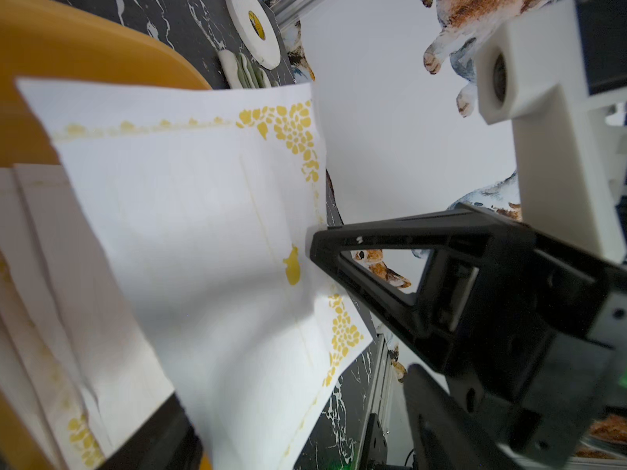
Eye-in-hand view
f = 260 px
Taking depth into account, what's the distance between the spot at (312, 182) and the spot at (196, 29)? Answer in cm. 28 cm
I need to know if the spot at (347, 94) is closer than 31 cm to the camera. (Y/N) N
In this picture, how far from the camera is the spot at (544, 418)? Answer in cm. 9 cm
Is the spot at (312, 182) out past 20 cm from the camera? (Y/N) N
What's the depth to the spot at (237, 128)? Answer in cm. 9 cm
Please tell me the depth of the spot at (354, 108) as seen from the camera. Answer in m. 0.56 m
